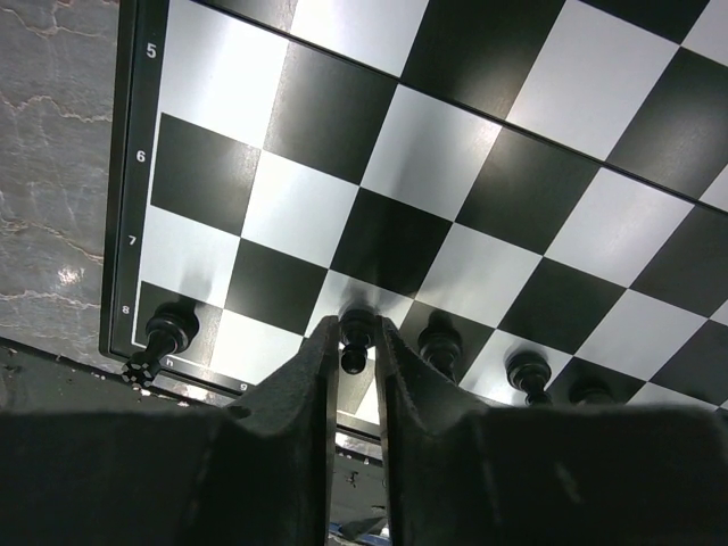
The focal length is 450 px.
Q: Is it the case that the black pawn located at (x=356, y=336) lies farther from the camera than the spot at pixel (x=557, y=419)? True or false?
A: True.
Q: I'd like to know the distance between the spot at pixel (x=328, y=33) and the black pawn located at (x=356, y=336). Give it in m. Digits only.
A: 0.093
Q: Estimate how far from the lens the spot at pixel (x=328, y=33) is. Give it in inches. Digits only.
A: 4.6
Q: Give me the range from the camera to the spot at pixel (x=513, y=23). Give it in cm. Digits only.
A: 11.2
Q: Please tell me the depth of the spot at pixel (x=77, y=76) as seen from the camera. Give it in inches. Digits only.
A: 5.7
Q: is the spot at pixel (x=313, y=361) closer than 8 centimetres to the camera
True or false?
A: False.
